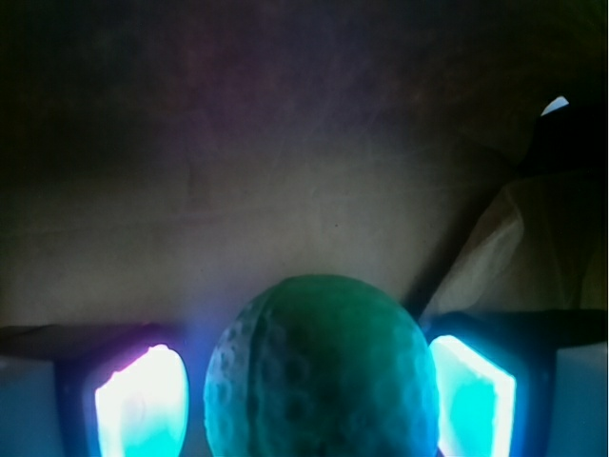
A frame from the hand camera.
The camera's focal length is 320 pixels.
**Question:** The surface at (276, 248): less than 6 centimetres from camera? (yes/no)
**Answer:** no

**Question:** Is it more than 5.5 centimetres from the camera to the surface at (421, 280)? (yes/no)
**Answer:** yes

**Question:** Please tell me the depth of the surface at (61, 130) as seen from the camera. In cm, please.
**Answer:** Estimated at 8 centimetres.

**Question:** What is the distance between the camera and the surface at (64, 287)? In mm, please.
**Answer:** 71 millimetres or so.

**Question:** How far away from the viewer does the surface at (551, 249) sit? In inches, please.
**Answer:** Somewhere near 3 inches.

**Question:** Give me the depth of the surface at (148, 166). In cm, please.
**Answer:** It's about 8 centimetres away.

